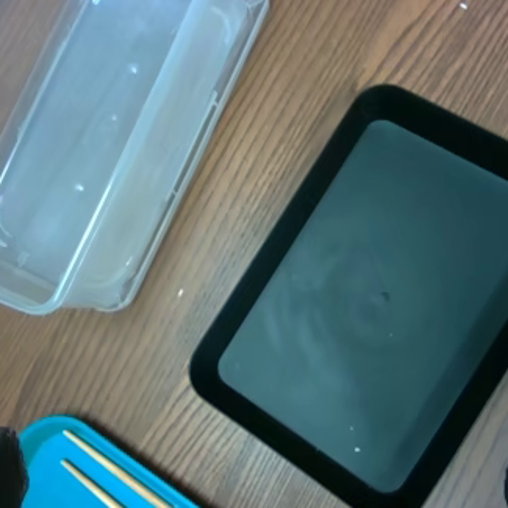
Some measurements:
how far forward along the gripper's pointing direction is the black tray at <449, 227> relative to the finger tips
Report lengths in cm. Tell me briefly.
Estimated 29.3 cm.
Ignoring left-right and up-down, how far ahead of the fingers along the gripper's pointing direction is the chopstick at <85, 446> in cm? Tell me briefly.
Close to 24.6 cm.
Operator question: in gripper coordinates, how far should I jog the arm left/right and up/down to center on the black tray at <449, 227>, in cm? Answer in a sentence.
It's 14.0 cm right and 5.8 cm down.
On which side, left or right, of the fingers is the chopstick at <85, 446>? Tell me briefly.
Left, I think.
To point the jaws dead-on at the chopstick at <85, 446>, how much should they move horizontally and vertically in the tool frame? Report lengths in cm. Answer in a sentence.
It's 14.8 cm left and 23.2 cm down.
